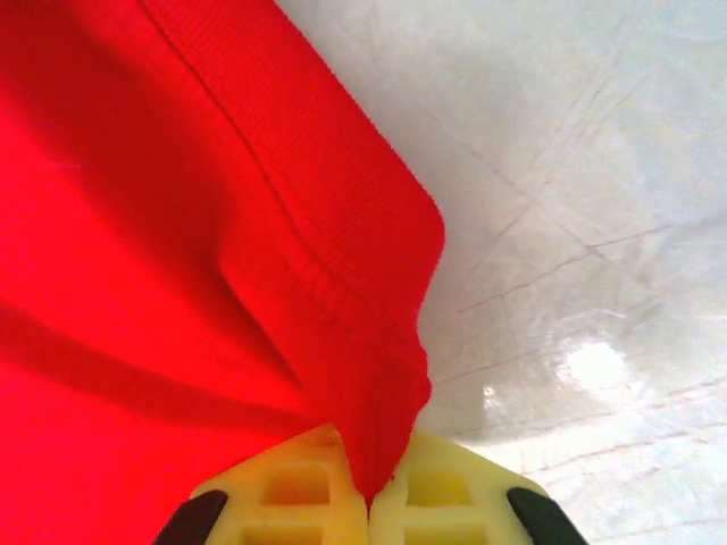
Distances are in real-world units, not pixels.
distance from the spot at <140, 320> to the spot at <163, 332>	0.6 centimeters
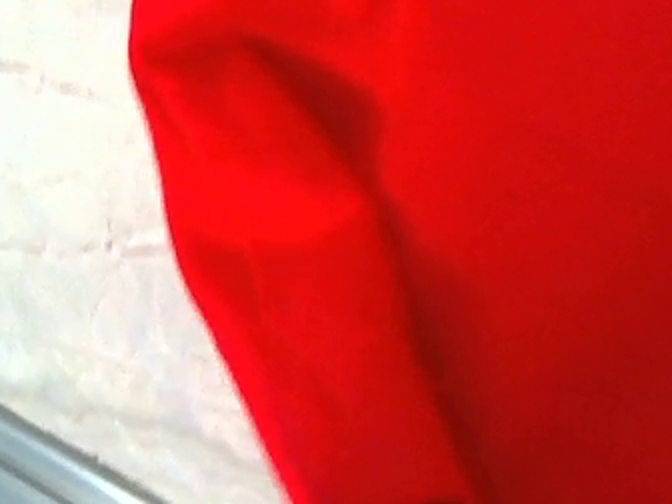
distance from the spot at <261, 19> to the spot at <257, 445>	8.7 centimeters
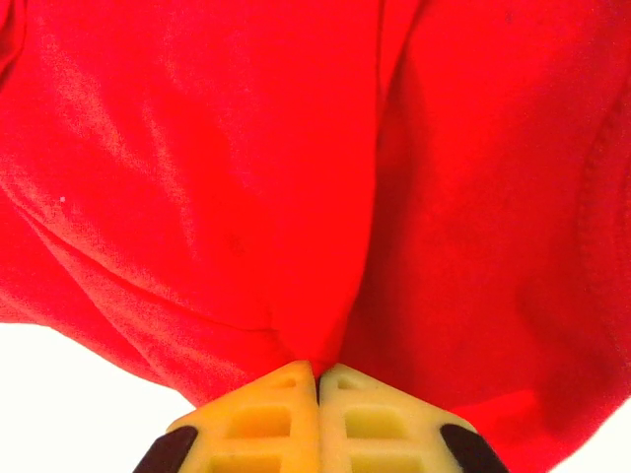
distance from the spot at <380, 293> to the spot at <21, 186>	10.5 centimeters
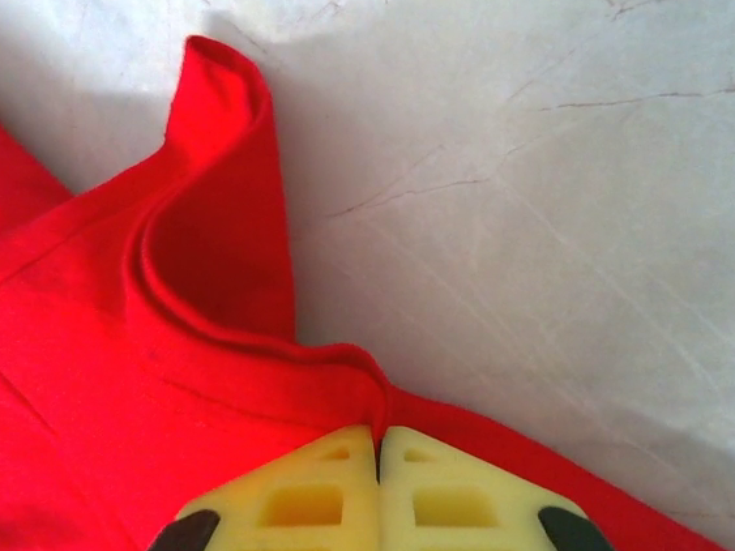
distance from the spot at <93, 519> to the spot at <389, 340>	11.7 centimeters
